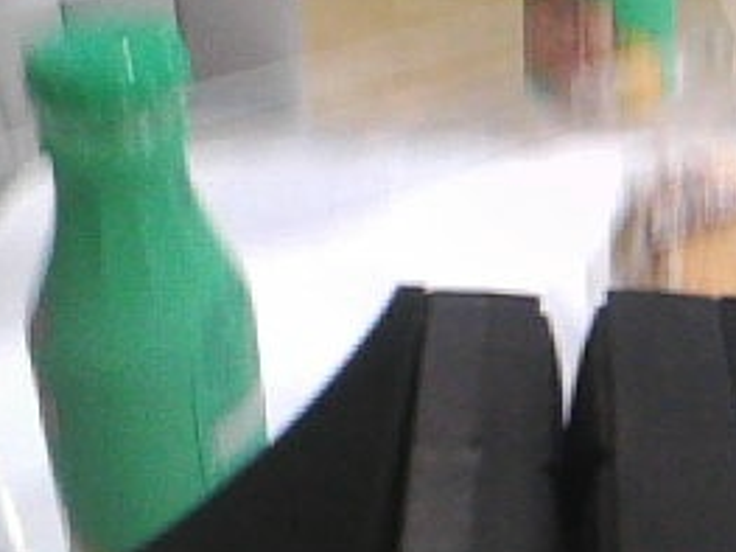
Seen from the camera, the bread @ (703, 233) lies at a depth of 543 millimetres.
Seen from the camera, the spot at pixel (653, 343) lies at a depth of 104 millimetres.
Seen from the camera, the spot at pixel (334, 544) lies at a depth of 83 millimetres.
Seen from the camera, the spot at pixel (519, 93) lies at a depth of 570 millimetres.
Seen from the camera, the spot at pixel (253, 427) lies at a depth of 444 millimetres.
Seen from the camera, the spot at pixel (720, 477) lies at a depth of 88 millimetres.
